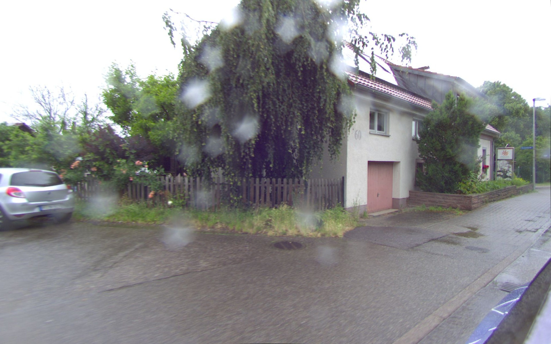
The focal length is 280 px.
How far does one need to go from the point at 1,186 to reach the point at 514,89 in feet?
214

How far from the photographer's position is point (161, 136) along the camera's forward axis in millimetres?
10608

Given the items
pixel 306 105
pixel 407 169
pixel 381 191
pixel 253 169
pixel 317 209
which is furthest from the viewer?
pixel 407 169

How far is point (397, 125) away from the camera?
11.2 m

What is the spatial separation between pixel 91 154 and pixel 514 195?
19382 mm

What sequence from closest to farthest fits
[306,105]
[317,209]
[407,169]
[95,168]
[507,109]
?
[306,105], [317,209], [95,168], [407,169], [507,109]

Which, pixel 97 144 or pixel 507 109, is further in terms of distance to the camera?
pixel 507 109

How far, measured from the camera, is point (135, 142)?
32.9ft

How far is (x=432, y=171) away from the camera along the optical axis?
11.2 m

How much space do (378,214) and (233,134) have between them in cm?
617

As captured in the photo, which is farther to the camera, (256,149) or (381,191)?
(381,191)

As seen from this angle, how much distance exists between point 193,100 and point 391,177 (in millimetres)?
8347

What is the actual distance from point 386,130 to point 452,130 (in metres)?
2.47

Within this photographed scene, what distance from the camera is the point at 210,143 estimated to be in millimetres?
7822

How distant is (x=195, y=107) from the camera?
750 centimetres

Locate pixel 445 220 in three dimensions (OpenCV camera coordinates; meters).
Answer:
(5.02, 1.44, 8.26)

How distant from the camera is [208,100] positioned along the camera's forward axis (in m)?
6.17

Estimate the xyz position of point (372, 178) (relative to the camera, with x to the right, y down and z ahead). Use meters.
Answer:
(3.77, 0.35, 10.62)

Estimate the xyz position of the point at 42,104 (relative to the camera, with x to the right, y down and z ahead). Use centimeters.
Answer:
(-1694, -457, 2107)

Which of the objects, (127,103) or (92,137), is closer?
(92,137)

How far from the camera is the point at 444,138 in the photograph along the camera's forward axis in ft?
37.3

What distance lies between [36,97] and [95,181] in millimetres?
16334

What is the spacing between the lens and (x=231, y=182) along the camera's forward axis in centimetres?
853
